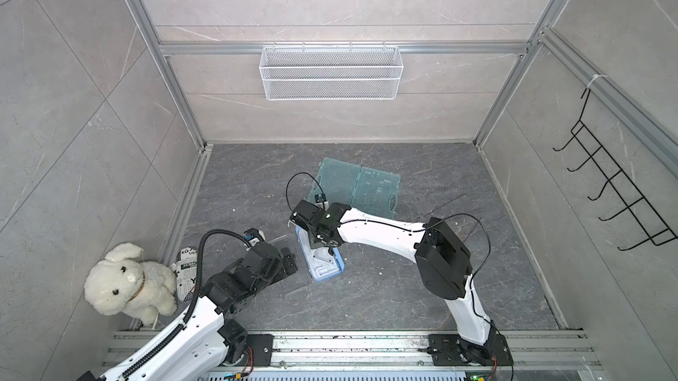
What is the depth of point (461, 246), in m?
0.55
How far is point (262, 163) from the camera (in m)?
1.17
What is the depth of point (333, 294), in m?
0.85
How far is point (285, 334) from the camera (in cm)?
78.2
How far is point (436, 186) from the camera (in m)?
1.09
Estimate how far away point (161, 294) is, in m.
0.79
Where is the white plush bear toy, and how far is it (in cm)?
(150, 291), 76.2 cm
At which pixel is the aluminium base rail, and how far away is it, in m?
(292, 350), 0.765 m
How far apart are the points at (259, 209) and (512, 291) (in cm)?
82.8
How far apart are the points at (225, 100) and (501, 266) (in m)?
1.10
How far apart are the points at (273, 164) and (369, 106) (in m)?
0.44
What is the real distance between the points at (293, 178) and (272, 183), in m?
0.37
